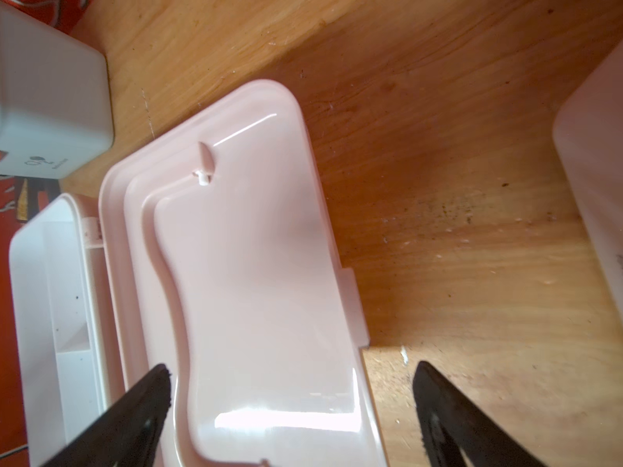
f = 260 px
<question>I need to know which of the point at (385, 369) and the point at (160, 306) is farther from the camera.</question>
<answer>point at (385, 369)</answer>
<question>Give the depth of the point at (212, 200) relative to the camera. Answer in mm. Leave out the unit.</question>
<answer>151</answer>
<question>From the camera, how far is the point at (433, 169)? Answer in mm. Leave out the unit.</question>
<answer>191</answer>
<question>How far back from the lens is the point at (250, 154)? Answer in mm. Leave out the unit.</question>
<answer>139</answer>
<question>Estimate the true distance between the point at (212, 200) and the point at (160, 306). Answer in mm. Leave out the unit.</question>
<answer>74</answer>
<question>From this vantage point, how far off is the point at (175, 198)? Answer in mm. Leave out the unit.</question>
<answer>160</answer>
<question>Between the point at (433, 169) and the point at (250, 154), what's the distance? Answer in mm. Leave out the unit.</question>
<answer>130</answer>
